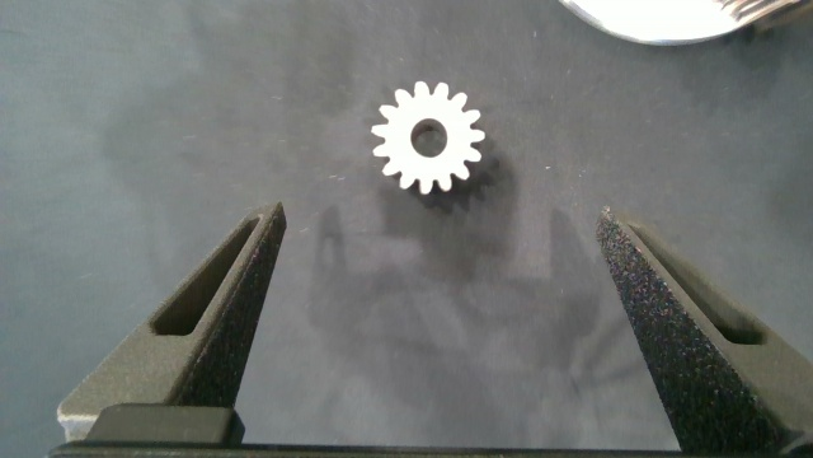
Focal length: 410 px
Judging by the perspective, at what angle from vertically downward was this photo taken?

about 6°

